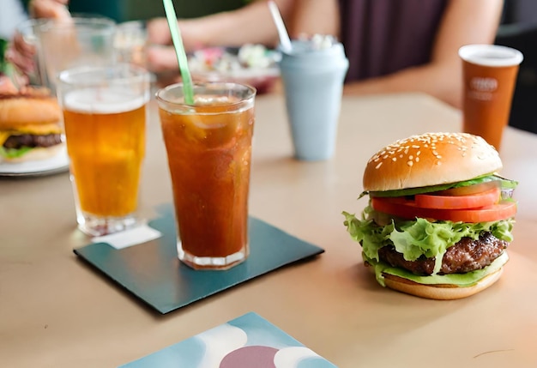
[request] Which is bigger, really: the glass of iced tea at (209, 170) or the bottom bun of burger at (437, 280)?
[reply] The glass of iced tea
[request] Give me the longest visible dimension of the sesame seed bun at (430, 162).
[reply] Approximately 4.0 inches
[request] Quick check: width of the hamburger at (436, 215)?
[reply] Approximately 5.0 inches
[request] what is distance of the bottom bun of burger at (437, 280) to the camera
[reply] Approximately 29.1 inches
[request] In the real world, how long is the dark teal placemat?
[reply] Approximately 7.6 inches
